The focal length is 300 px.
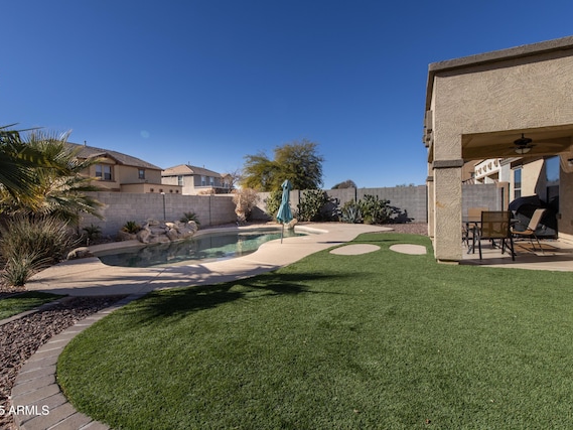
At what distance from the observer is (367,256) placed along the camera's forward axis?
7626 mm

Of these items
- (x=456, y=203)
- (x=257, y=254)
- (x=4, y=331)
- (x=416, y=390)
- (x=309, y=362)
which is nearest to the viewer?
(x=416, y=390)

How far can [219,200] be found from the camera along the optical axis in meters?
21.3

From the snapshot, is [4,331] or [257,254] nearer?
[4,331]

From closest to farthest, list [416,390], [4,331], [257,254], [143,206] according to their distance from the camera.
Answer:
1. [416,390]
2. [4,331]
3. [257,254]
4. [143,206]

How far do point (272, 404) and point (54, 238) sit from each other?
8.84m

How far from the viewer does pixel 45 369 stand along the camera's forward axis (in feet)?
9.44

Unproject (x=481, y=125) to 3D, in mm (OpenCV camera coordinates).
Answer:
(3952, -1808, 5849)

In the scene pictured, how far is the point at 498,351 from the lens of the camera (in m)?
2.73

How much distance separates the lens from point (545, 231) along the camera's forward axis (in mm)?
9839

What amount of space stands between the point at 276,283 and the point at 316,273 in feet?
3.39

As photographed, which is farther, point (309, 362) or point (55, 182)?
point (55, 182)

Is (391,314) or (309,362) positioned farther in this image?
(391,314)

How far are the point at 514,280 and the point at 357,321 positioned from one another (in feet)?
11.4

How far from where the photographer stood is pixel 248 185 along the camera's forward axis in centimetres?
3138

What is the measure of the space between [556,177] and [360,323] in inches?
408

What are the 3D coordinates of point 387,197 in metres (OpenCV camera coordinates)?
(6.11, -1.03, 17.77)

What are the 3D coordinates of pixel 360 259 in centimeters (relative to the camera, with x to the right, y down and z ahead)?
(183, 110, 729)

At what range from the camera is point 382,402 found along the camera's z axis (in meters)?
2.12

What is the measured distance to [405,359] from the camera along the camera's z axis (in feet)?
8.78

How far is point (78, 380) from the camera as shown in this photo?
8.53ft

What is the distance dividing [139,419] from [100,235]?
12.7 meters

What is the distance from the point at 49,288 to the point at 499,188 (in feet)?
57.5
